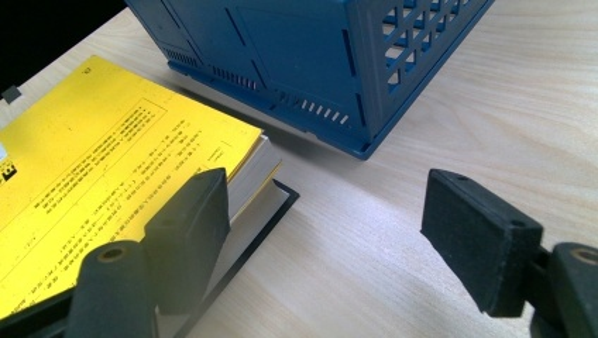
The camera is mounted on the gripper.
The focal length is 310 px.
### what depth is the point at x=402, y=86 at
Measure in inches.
7.2in

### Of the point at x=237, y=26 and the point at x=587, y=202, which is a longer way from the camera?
the point at x=237, y=26

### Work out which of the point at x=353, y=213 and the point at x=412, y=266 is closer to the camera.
the point at x=412, y=266

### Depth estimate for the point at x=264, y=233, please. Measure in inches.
7.0in

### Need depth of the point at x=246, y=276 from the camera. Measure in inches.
6.5in

